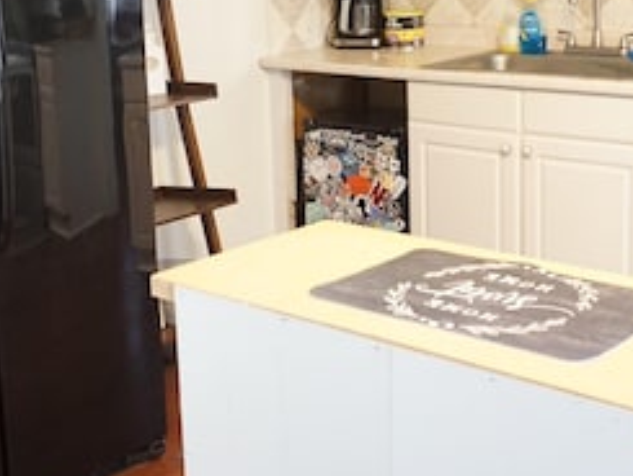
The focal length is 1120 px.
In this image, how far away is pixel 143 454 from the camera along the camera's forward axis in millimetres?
2963

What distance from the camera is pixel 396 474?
4.80 feet

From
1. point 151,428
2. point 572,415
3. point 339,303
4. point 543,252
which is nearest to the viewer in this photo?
point 572,415

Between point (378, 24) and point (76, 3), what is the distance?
1.85 m

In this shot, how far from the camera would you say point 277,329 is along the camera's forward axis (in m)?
1.56

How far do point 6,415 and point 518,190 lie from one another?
172 cm

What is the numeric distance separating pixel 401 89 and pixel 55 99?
5.97ft

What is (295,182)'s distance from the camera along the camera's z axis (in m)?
4.17

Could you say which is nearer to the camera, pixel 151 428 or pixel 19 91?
pixel 19 91

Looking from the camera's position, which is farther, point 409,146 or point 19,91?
point 409,146

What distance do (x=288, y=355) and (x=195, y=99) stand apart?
1.96 meters

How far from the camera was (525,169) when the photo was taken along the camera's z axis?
3.50 meters

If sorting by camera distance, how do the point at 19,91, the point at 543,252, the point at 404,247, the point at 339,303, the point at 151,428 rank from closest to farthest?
the point at 339,303 → the point at 404,247 → the point at 19,91 → the point at 151,428 → the point at 543,252

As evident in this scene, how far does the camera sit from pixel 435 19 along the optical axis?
4.29 metres

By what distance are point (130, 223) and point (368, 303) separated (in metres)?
1.34

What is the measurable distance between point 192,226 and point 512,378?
2.70 meters

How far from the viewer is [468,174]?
3637 mm

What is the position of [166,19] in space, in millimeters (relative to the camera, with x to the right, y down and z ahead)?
(-468, -683, 3471)

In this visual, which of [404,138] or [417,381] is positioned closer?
[417,381]

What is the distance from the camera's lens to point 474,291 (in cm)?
161

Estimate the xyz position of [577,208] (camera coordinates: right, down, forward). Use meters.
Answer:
(0.80, -0.09, 3.43)

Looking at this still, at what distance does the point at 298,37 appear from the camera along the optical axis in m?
4.17

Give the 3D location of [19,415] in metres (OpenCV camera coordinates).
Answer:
(-0.68, 0.40, 2.64)
